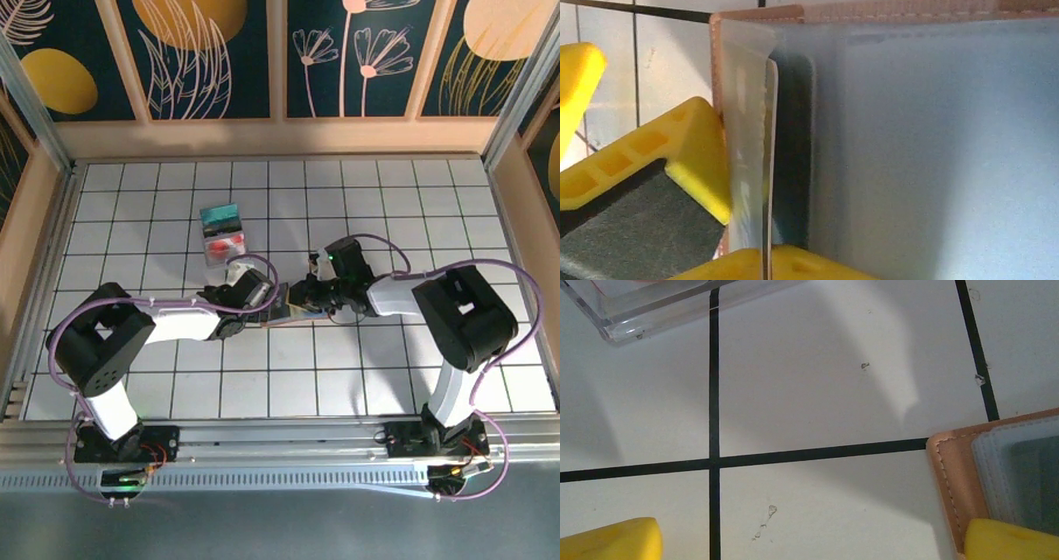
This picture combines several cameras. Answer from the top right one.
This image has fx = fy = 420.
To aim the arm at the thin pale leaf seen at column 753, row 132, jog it 0.3 centimeters left and 1.9 centimeters up.
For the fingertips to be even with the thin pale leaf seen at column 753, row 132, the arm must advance 2.9 centimeters.
